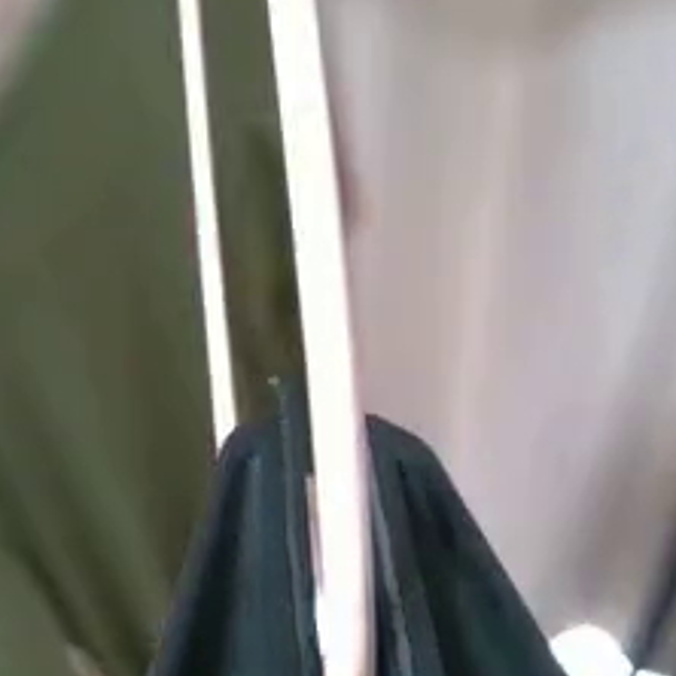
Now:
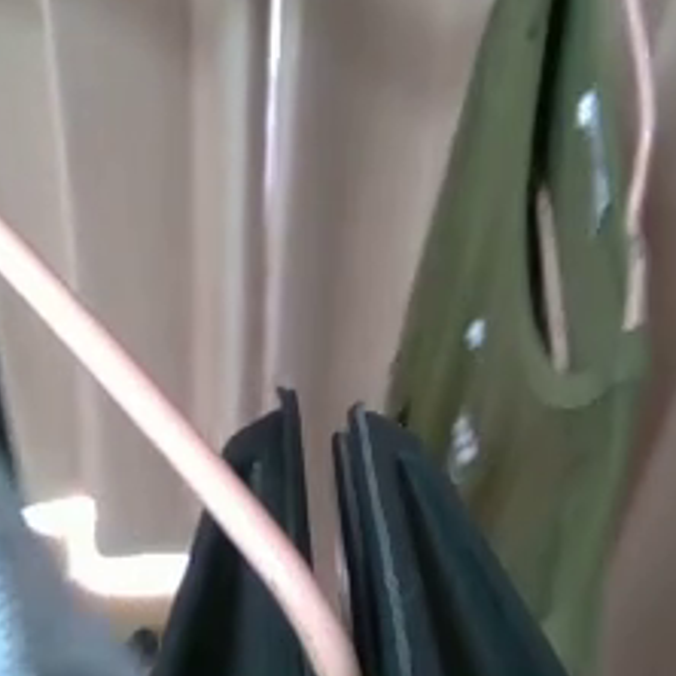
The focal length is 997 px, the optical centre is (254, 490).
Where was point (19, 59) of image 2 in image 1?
out of view
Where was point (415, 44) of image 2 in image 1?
out of view
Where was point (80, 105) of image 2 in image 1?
out of view
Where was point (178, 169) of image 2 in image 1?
out of view
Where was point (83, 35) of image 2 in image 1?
out of view
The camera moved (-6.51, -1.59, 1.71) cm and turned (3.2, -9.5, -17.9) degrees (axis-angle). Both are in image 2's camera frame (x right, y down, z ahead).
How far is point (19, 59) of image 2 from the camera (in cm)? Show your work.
Same point in image 1: out of view, so can't triangulate
Depth by eye: about 86.1 cm
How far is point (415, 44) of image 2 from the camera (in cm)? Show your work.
Same point in image 1: out of view, so can't triangulate
Depth by eye: about 71.2 cm
